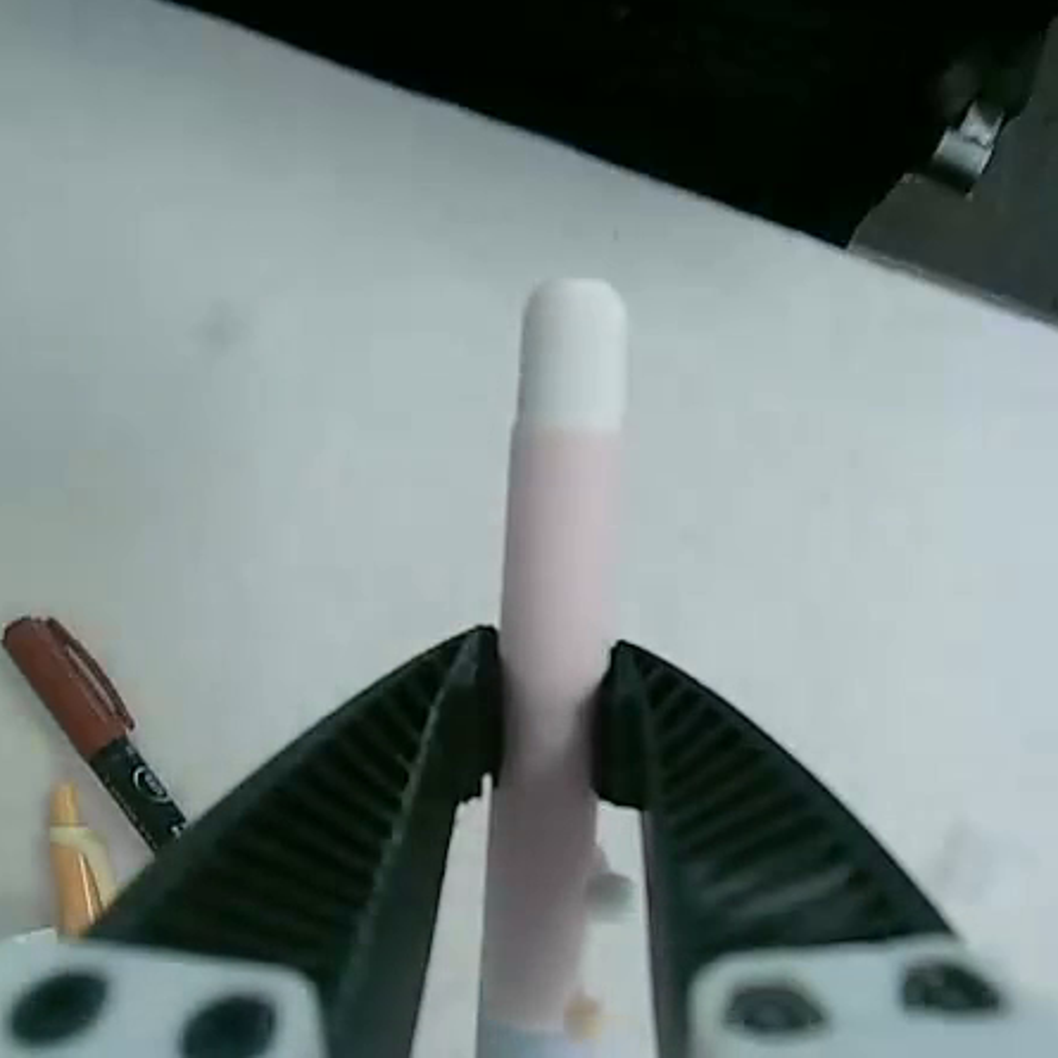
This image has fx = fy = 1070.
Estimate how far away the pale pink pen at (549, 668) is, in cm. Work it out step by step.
True size: about 1.2 cm
Edge pixels: (502, 666), (602, 671)
Size in the image = sqrt((602 - 502)^2 + (671 - 666)^2) = 100 px
Depth = focal length * true size / size in the image = 1070 * 1.2 / 100 = 12.8 cm
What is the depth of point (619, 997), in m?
0.29
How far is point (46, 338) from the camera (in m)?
0.31
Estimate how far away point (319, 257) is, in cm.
33.3
